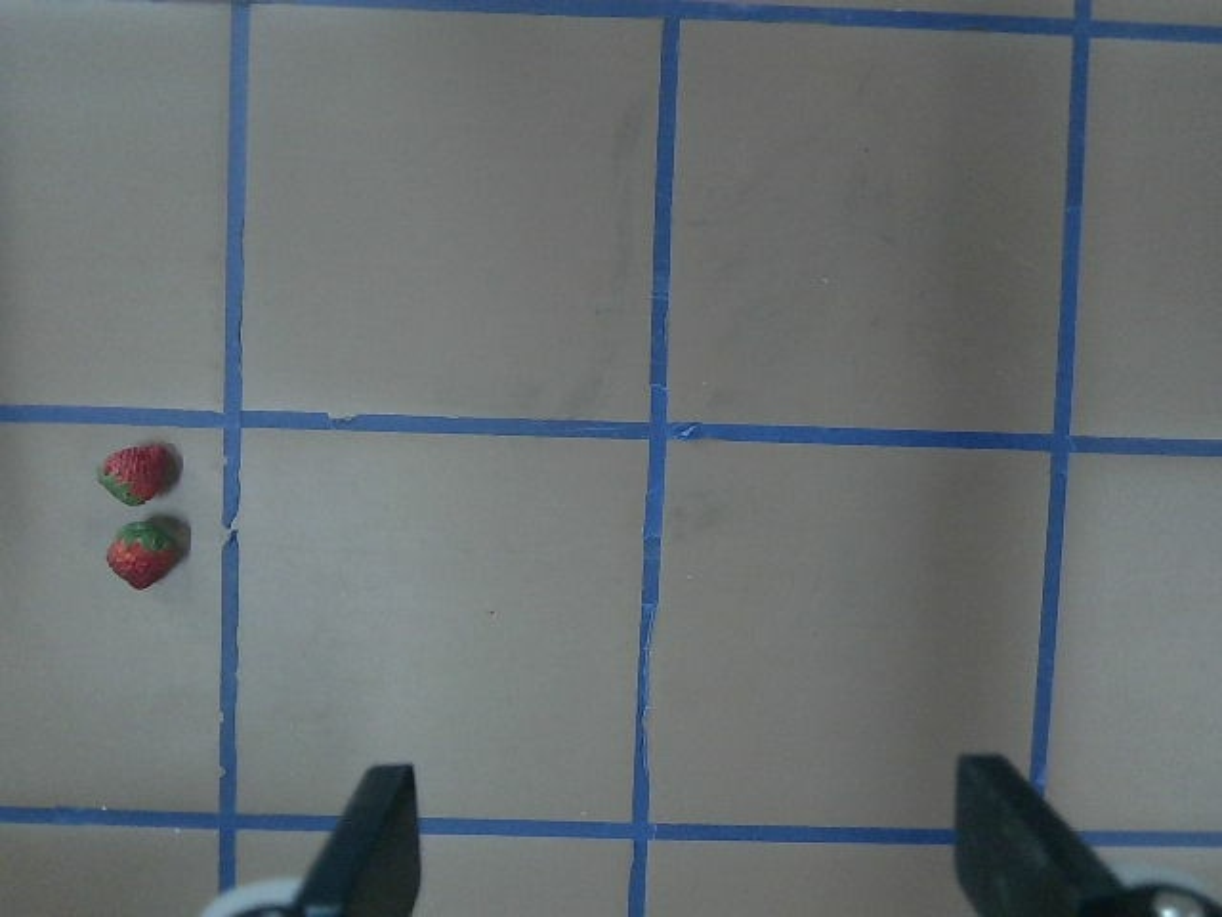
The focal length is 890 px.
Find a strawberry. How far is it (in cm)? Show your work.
Location: (138, 472)
Edges: (107, 488), (175, 454)
Apparent span = sqrt((175 - 107)**2 + (488 - 454)**2) = 76 px
Physical span ~ 4.1 cm
Distance from the camera = focal length * physical span / apparent span = 890 * 4.1 / 76 = 48.0 cm
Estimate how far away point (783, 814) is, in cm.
52.6
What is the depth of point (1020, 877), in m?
0.122
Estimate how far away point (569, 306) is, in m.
0.506
